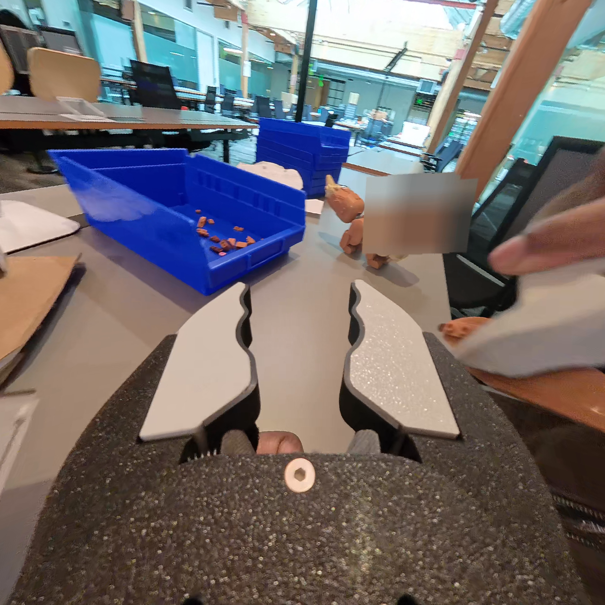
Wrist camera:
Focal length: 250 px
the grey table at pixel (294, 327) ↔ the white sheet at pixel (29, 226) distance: 0.412 m
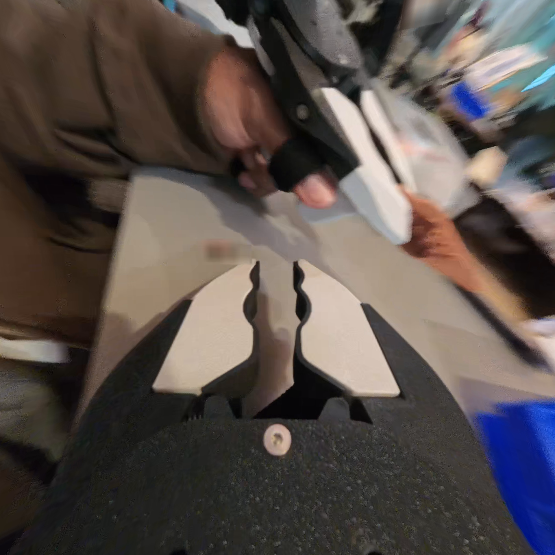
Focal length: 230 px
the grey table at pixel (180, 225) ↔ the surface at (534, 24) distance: 8.099 m
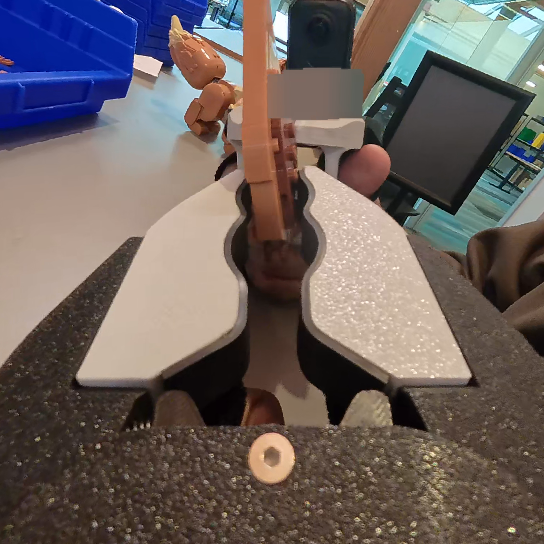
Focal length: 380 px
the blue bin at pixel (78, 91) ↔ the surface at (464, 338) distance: 0.352 m
